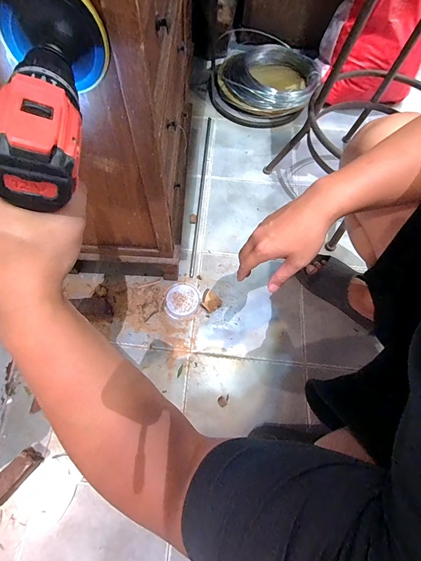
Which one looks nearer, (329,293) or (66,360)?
(66,360)

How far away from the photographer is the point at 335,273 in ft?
2.588

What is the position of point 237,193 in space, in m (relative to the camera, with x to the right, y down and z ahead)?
(0.093, -0.302, 0.940)

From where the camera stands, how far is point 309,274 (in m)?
0.802

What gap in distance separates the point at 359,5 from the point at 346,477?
135.4 centimetres

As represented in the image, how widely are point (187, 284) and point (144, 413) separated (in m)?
0.553

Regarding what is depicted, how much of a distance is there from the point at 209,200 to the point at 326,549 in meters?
0.873

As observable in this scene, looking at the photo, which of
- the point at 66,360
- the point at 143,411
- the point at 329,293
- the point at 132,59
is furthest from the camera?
the point at 329,293

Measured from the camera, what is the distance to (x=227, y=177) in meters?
0.964

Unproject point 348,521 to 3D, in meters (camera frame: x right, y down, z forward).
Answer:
(0.078, 0.138, 0.161)

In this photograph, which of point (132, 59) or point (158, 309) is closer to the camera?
point (132, 59)

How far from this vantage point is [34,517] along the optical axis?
561 mm

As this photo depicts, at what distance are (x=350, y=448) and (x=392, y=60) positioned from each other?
1278 mm

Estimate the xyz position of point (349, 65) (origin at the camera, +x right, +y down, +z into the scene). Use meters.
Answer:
(0.511, -0.793, 1.016)

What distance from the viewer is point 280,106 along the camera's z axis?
3.399 feet

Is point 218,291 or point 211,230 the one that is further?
point 211,230

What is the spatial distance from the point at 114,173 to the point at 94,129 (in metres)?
0.073

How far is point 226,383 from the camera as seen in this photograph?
0.695m

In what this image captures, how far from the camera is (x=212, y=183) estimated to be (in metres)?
0.946

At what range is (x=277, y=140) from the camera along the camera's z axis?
104.5 centimetres

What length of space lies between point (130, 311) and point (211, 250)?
0.991 ft

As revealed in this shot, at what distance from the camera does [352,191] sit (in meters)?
0.340

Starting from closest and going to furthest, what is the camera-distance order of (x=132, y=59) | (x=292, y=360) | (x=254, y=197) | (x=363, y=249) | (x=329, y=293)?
(x=132, y=59) → (x=363, y=249) → (x=292, y=360) → (x=329, y=293) → (x=254, y=197)
